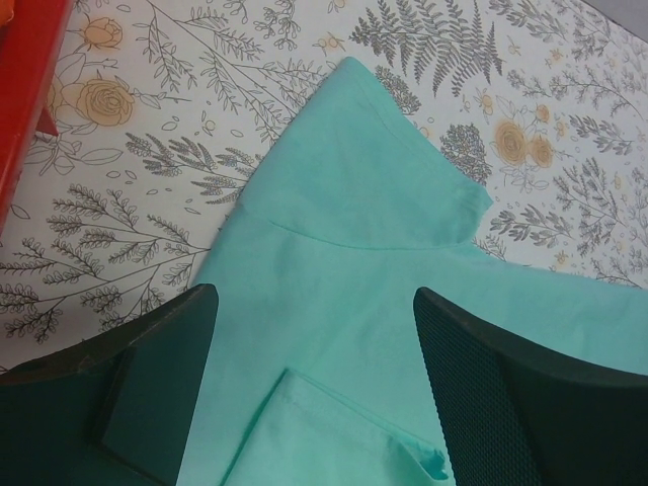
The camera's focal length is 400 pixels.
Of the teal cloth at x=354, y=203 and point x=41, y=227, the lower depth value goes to point x=41, y=227.
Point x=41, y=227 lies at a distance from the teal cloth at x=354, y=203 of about 0.185 m.
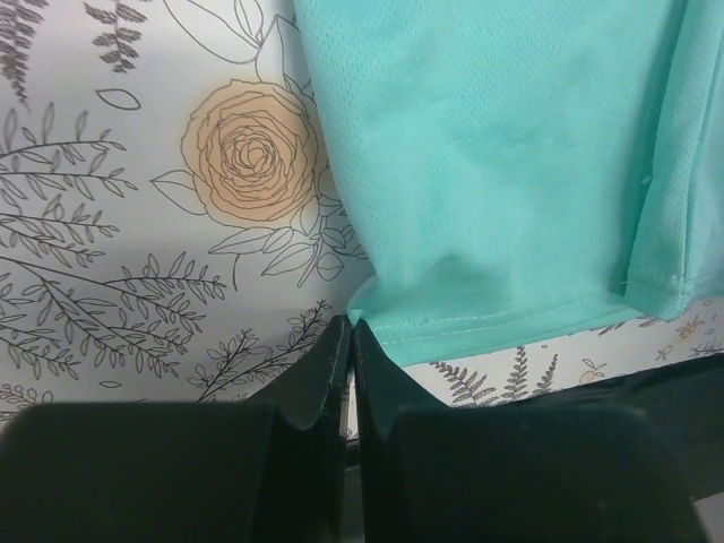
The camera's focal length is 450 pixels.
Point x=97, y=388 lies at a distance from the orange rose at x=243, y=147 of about 0.087 m.
